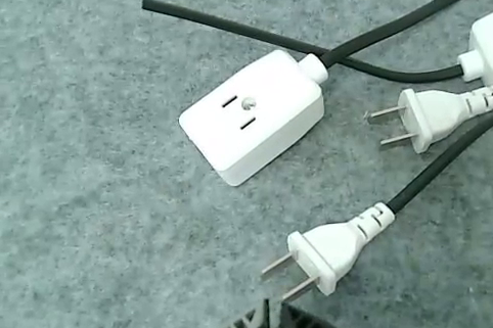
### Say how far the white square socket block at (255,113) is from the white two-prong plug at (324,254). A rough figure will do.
Best guess: 51 mm.

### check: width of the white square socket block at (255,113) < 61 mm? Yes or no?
Yes.

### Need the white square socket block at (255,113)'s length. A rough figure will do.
It's 44 mm long.

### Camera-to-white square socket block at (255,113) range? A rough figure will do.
Somewhere near 150 mm.

